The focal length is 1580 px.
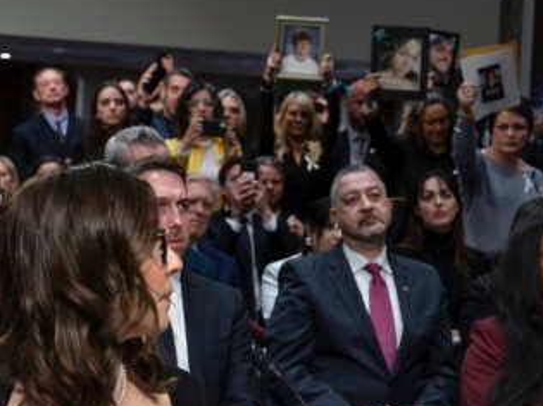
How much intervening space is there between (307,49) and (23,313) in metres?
5.71

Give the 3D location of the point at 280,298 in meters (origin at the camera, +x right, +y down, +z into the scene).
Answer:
(0.03, 0.33, 5.53)

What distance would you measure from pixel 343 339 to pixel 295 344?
6.6 inches

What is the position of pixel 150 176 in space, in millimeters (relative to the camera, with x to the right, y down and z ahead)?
(-351, -78, 4612)

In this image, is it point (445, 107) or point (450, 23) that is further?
point (450, 23)

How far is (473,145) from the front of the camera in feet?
24.0

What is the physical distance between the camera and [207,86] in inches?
300

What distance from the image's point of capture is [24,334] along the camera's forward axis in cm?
226

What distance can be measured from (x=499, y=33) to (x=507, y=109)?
5.93m

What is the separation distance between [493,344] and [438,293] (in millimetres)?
590

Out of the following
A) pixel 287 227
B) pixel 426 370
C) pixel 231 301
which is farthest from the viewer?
pixel 287 227

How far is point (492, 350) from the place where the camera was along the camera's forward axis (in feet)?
16.6

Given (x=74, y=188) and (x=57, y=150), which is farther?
(x=57, y=150)

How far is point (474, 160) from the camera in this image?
290 inches

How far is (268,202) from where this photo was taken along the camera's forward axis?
23.9 feet

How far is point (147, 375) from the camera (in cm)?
234

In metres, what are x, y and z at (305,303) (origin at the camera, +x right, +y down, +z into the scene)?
(0.12, 0.35, 5.48)

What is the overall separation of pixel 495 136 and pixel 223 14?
5373mm

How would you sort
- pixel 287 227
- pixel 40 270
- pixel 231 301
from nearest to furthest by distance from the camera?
pixel 40 270
pixel 231 301
pixel 287 227

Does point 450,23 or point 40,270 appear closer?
point 40,270

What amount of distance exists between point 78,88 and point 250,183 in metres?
6.88

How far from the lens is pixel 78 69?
13.6m

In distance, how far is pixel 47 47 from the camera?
1257 cm
